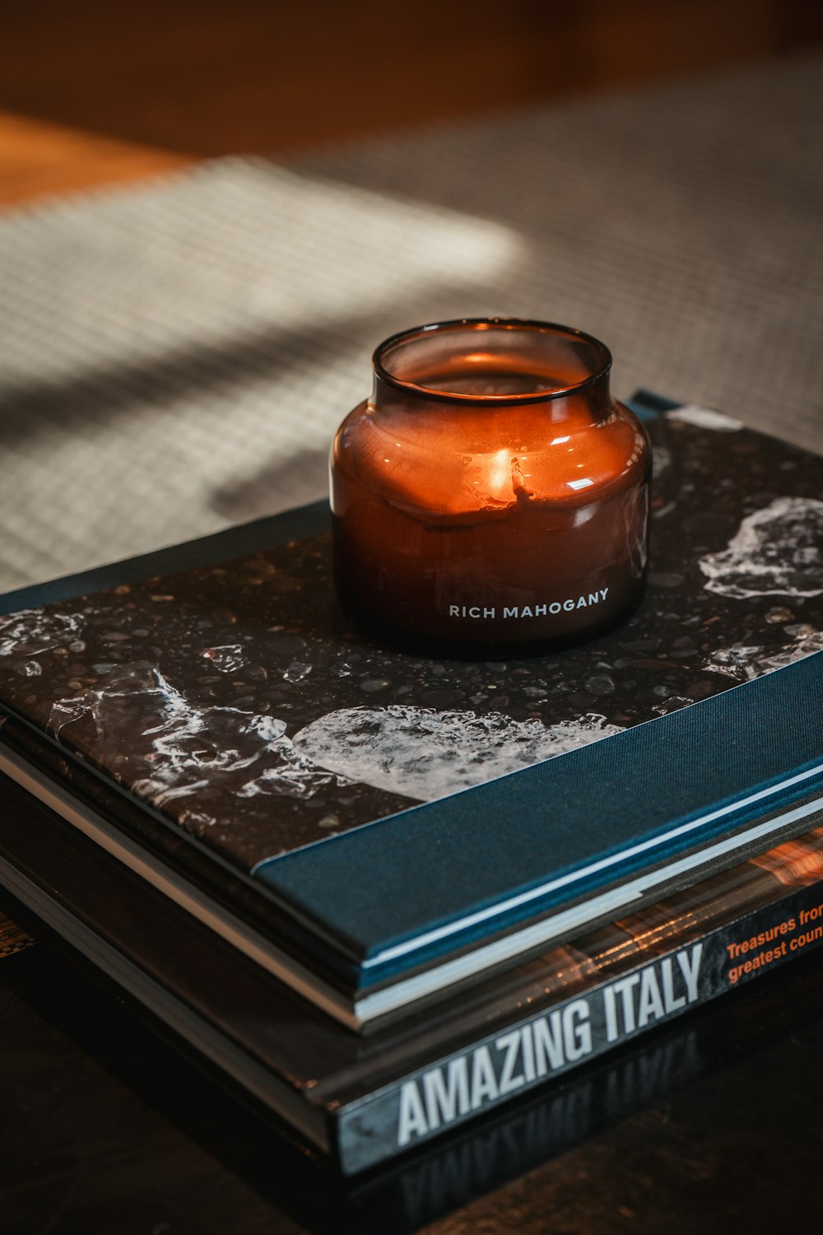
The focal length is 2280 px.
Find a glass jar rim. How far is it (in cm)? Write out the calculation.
Position in the image: (490, 325)
Endpoints: (372, 362), (611, 360)
Span in pixels = √((611 - 372)² + (362 - 360)²) = 239 px
Real span ≈ 7.5 cm
Depth = focal length × real span / span in pixels = 2280 × 7.5 / 239 = 71.5 cm
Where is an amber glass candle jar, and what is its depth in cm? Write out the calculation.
Position in the image: (491, 489)
Endpoints: (479, 647), (504, 319)
Span in pixels = √((504 - 479)² + (647 - 319)²) = 329 px
Real span ≈ 10.2 cm
Depth = focal length × real span / span in pixels = 2280 × 10.2 / 329 = 70.7 cm
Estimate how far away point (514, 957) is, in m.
0.614
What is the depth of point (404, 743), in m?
0.667
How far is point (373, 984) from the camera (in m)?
0.589
